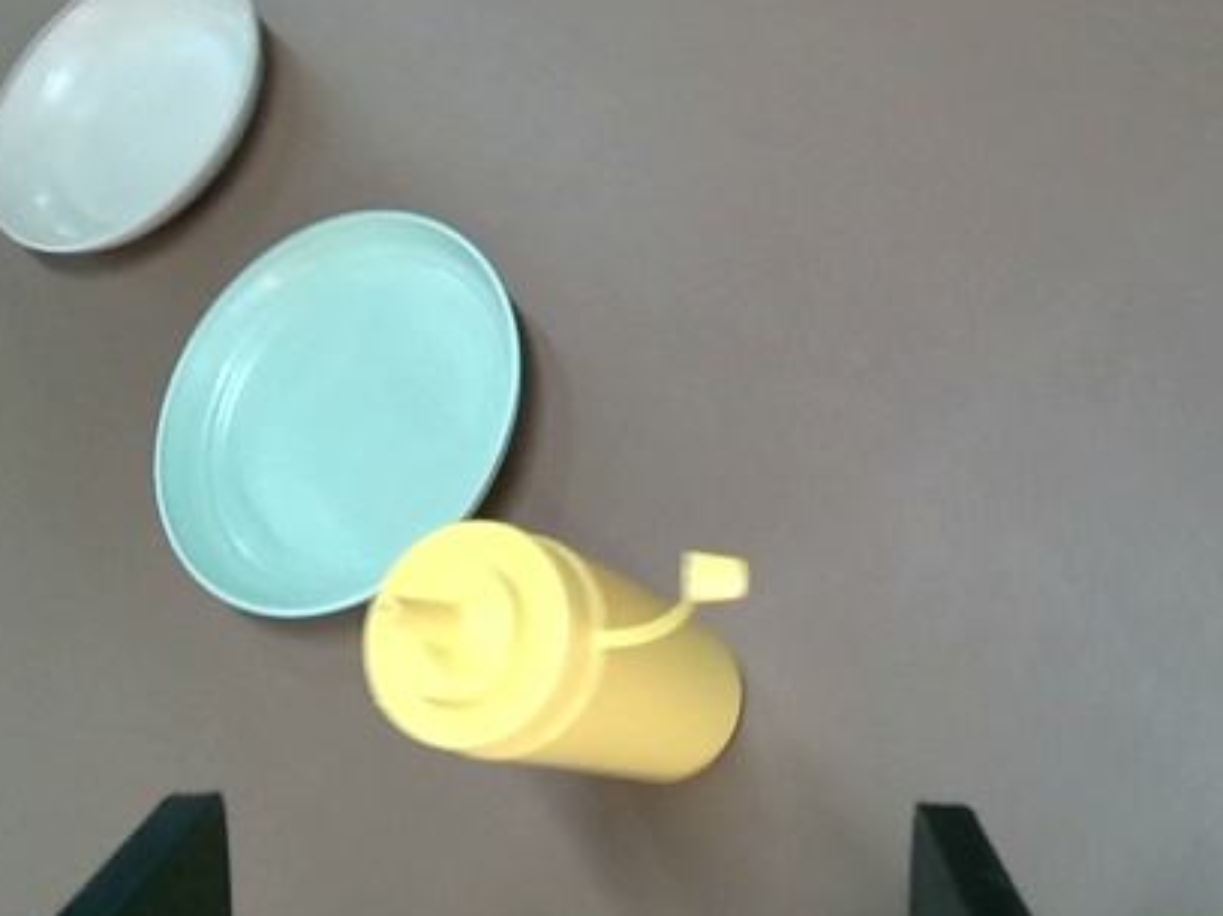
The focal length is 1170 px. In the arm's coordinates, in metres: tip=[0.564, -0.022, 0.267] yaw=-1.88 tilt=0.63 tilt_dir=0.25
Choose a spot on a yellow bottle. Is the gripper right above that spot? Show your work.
Yellow bottle: at (548, 653)
Spot straight below the gripper: (912, 873)
Offset right in the picture ≈ -0.063 m
Offset up in the picture ≈ 0.052 m
Picture right, in the arm's axes = (cos(yaw), sin(yaw)) = (cos(-1.88), sin(-1.88)) = (-0.304, -0.953)
Picture up, in the arm's axes = (-sin(yaw), cos(yaw)) = (0.953, -0.304)
Move = offset right * picture right + offset up * picture up = -0.063 * (-0.304, -0.953) + 0.052 * (0.953, -0.304) = (0.069, 0.044) m
Target = tip + move = (0.564, -0.022) + (0.069, 0.044) = (0.633, 0.022) m
Distance to move = sqrt(0.069^2 + 0.044^2) = 0.082 m
Lined up (within 0.02 m)? 0.082 >= 0.02, so no
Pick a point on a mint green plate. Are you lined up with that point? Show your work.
Mint green plate: at (341, 409)
Spot straight below the gripper: (912, 873)
Offset right in the picture ≈ -0.248 m
Offset up in the picture ≈ 0.212 m
Picture right, in the arm's axes = (cos(yaw), sin(yaw)) = (cos(-1.88), sin(-1.88)) = (-0.304, -0.953)
Picture up, in the arm's axes = (-sin(yaw), cos(yaw)) = (0.953, -0.304)
Move = offset right * picture right + offset up * picture up = -0.248 * (-0.304, -0.953) + 0.212 * (0.953, -0.304) = (0.277, 0.172) m
Target = tip + move = (0.564, -0.022) + (0.277, 0.172) = (0.841, 0.150) m
Distance to move = sqrt(0.277^2 + 0.172^2) = 0.326 m
Lined up (within 0.02 m)? 0.326 >= 0.02, so no
